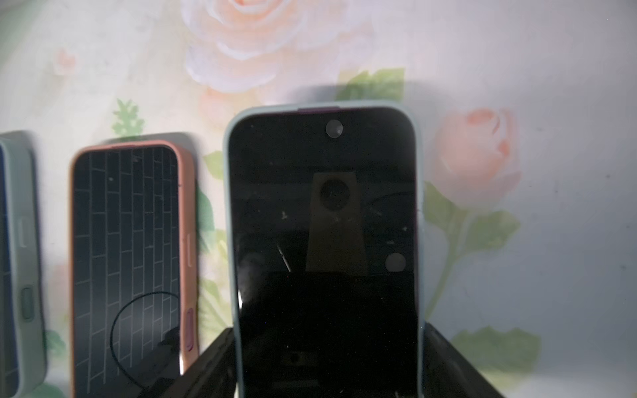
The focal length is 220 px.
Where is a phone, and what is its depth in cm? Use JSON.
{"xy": [133, 238], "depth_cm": 12.8}
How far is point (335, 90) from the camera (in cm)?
12.3
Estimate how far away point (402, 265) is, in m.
0.078
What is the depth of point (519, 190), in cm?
11.0
